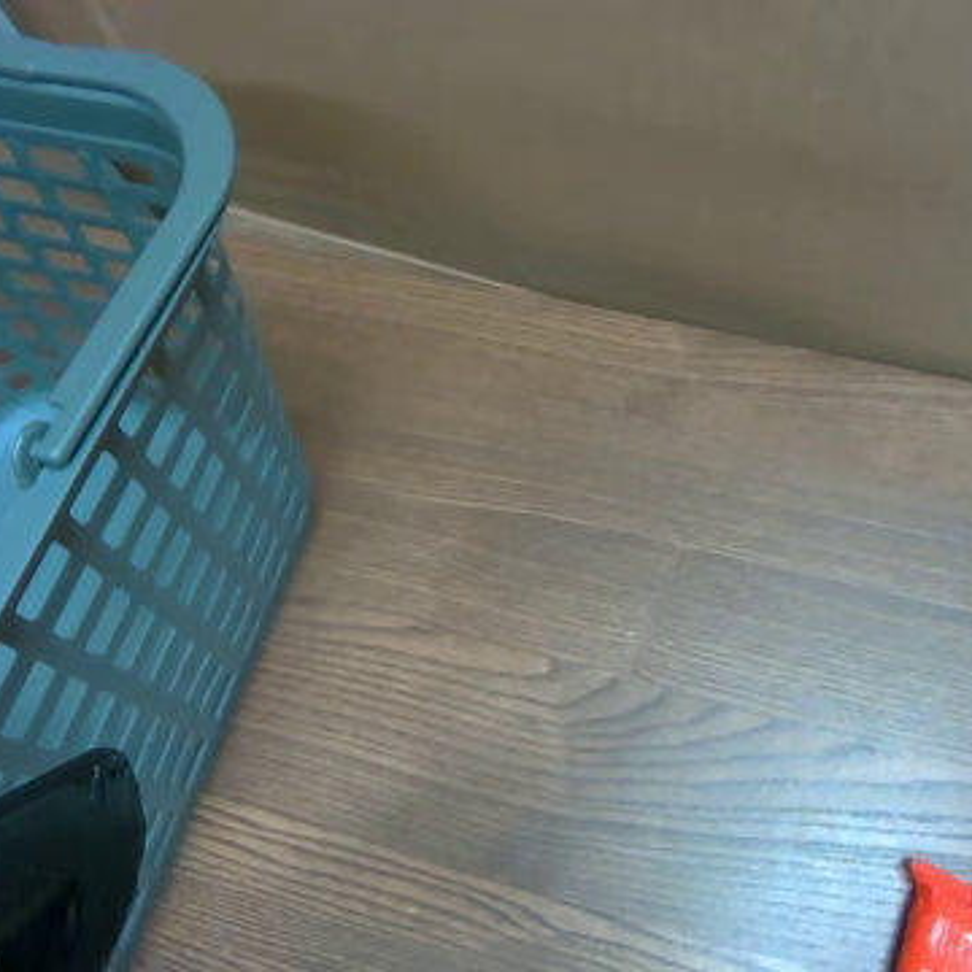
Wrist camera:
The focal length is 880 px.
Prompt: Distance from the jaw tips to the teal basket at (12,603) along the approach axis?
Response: 15.1 centimetres

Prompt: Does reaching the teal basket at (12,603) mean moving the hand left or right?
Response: left

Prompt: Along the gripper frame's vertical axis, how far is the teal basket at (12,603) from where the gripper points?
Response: down by 7.6 centimetres

